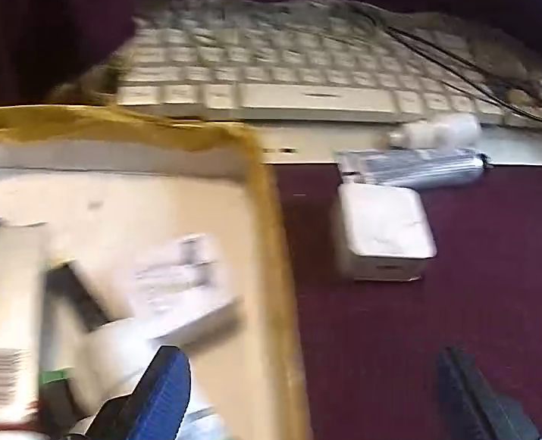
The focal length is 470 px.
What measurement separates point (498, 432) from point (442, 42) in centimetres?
35.4

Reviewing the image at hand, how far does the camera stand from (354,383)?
20.5cm

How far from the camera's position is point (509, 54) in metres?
0.375

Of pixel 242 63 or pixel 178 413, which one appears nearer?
pixel 178 413

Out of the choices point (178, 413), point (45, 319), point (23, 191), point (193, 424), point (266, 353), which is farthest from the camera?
point (23, 191)

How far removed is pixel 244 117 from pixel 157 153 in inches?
2.53

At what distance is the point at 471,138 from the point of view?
0.299 m

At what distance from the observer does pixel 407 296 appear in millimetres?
239

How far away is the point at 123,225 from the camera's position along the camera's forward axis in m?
0.239

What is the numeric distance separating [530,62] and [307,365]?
35.9 cm

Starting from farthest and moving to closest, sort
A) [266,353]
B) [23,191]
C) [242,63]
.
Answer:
1. [242,63]
2. [23,191]
3. [266,353]

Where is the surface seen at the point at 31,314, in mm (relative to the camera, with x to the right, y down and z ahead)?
(-99, 38, 170)

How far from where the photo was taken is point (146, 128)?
0.240 metres

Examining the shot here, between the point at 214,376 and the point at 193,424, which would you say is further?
the point at 214,376

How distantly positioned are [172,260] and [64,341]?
0.064 meters

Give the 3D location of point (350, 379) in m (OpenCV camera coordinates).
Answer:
(0.036, 0.074, 0.205)

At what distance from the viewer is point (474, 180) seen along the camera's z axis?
297mm

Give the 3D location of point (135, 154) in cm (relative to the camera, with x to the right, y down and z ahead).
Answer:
(-7.6, -3.7, 25.1)

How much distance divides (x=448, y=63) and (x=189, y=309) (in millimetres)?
289

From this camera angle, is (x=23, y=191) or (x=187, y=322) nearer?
(x=187, y=322)

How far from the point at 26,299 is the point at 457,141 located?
27.5 centimetres

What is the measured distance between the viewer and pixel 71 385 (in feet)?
0.499

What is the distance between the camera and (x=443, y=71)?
1.116 feet
